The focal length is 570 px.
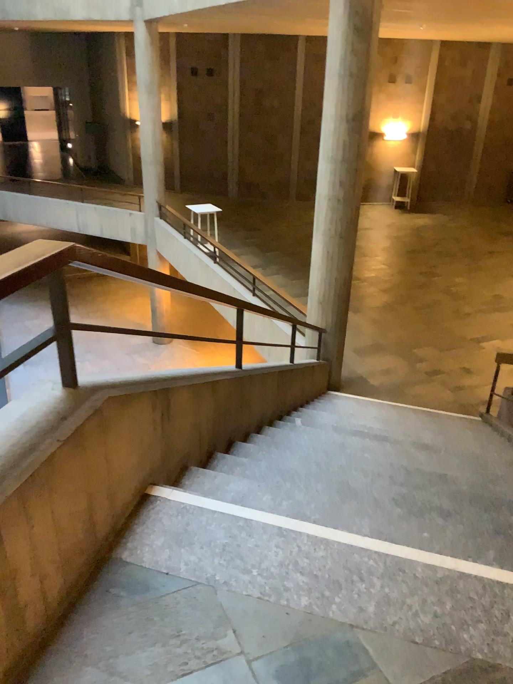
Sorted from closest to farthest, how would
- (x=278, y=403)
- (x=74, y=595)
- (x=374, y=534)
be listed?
1. (x=74, y=595)
2. (x=374, y=534)
3. (x=278, y=403)

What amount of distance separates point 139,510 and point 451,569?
1.04m

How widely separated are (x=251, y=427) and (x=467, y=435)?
195cm

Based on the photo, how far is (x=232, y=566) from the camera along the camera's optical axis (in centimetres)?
173

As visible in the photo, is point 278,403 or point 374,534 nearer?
point 374,534

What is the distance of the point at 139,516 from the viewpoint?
1936 millimetres

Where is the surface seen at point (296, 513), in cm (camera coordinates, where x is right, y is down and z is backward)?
(15, 66, -210)

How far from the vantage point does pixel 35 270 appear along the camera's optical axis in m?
1.36

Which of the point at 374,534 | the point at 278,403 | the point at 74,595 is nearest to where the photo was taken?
the point at 74,595

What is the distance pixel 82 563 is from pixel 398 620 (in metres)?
0.92

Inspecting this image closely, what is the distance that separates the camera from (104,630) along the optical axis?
5.01 feet

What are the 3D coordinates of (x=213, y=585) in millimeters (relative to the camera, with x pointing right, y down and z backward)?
(-123, 739, -1671)

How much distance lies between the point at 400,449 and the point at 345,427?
0.59 meters

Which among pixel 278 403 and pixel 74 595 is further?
pixel 278 403

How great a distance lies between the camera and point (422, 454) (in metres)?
3.52

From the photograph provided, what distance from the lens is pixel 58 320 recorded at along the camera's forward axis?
158 cm

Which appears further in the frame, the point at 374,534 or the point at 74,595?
the point at 374,534

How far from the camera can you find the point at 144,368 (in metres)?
2.22

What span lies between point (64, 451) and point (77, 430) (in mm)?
75

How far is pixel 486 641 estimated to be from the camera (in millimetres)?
1536

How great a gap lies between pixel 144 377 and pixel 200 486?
1.88 feet

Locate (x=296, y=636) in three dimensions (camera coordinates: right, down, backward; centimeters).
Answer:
(11, 82, -154)

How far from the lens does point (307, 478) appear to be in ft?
8.60
